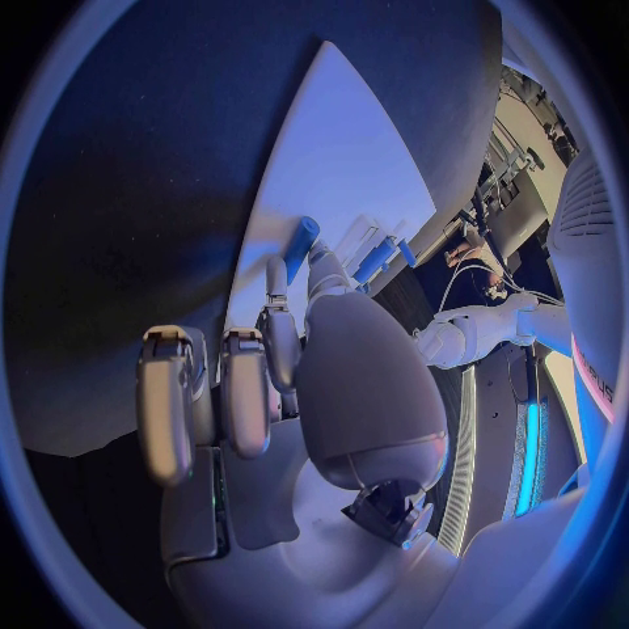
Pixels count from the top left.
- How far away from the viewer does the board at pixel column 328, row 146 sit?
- Estimated at 0.079 metres.
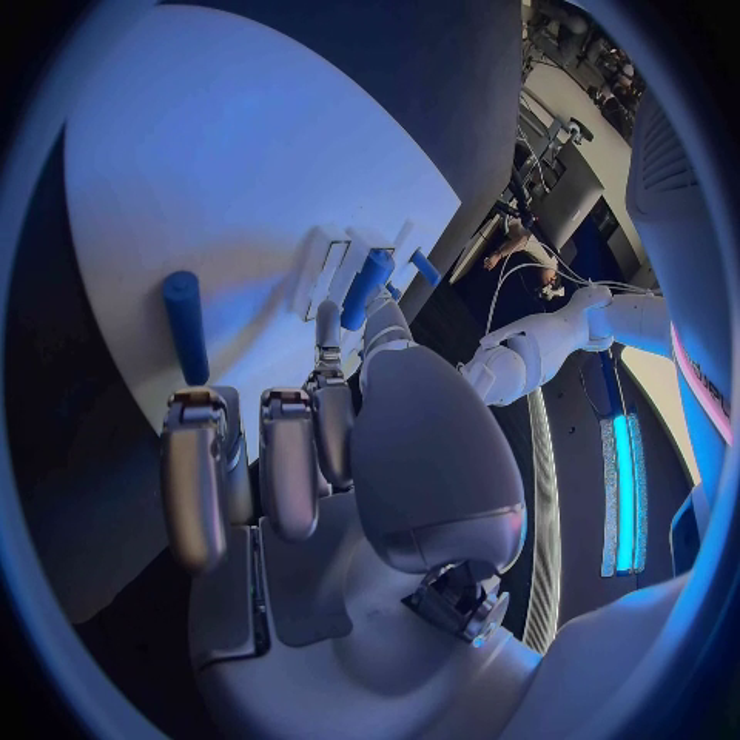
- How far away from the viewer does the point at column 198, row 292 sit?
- Estimated at 0.061 metres.
